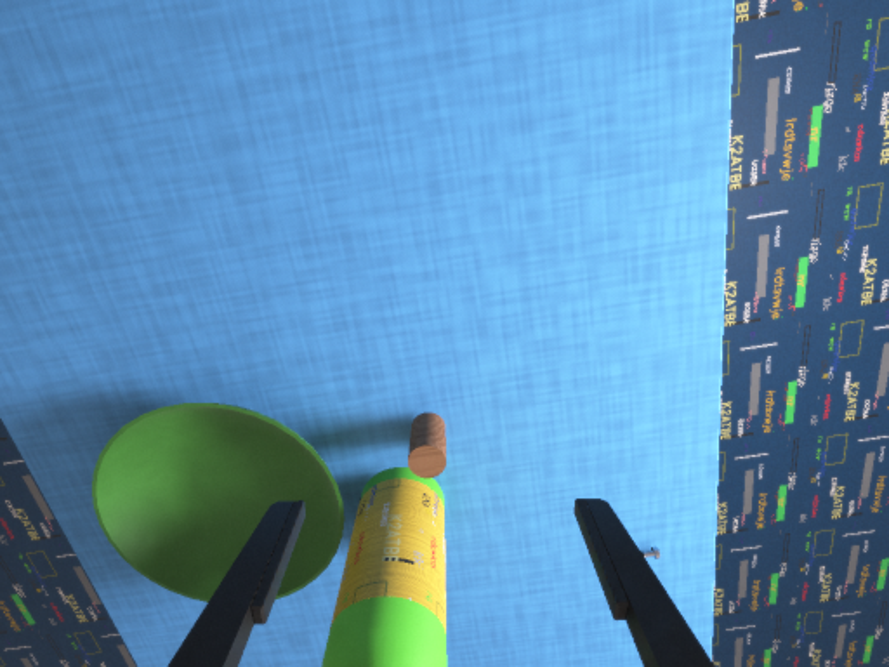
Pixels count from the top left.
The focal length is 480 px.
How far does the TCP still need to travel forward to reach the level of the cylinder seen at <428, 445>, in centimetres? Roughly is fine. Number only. 18
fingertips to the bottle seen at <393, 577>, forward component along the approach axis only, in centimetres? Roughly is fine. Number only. 12
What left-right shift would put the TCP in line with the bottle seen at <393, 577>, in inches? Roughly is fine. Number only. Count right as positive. -1
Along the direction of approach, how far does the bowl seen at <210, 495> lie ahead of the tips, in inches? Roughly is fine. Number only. 9
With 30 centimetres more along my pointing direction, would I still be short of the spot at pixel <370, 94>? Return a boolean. False
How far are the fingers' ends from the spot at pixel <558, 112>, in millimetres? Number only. 266
